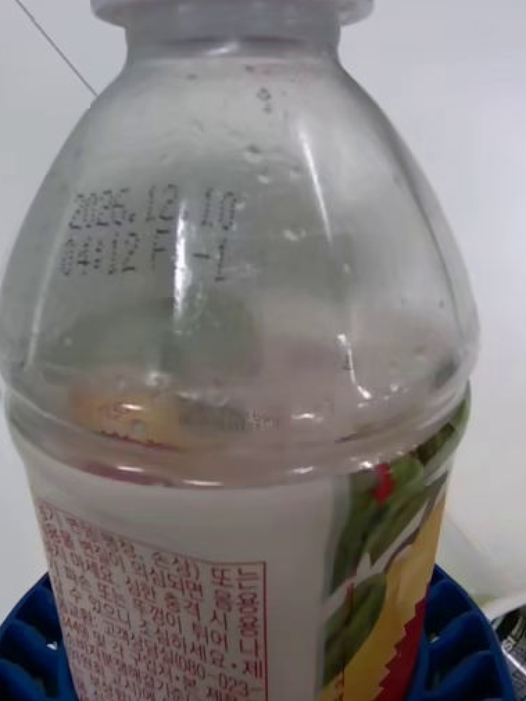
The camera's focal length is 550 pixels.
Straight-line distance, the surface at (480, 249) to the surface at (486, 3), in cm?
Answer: approximately 31.5 cm
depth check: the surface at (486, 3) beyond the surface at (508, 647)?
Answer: yes
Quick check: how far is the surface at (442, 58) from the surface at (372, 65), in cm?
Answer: approximately 7.6 cm
